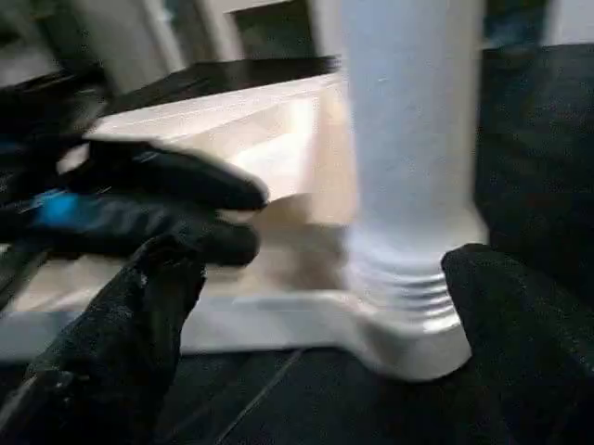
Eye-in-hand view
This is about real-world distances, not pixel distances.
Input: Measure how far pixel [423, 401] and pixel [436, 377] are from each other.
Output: 13 mm
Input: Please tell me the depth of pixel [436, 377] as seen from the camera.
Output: 164 mm
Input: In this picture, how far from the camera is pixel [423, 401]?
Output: 157 mm
